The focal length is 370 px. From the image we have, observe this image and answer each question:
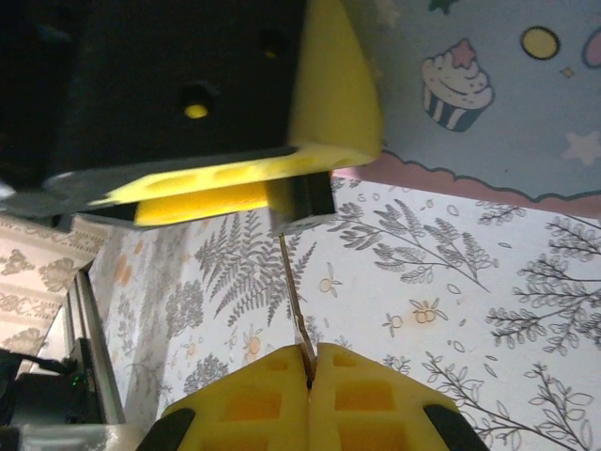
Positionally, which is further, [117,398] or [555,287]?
[117,398]

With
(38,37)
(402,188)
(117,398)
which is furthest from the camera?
(117,398)

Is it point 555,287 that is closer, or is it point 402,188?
point 555,287

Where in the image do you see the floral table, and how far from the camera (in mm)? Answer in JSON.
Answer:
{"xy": [451, 283], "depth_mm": 158}

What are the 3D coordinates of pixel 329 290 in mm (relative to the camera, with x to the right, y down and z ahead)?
(15, 37, 208)

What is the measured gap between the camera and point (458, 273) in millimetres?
158

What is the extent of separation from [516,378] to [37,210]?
0.149 metres

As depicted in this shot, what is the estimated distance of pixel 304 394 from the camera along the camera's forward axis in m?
0.068

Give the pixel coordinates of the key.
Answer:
(293, 301)

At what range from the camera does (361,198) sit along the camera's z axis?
0.216 metres

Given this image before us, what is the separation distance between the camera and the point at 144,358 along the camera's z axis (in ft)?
1.137

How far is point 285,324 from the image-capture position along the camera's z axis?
0.734ft

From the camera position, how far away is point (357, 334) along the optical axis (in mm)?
184

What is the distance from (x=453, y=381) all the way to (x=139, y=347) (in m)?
0.317

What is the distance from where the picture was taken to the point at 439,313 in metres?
0.157

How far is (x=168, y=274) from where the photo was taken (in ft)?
1.224

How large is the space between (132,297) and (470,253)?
38.5 centimetres

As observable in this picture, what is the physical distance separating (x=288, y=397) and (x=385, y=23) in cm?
8.0

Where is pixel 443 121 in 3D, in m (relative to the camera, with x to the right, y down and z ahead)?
(0.036, -0.026, 0.093)
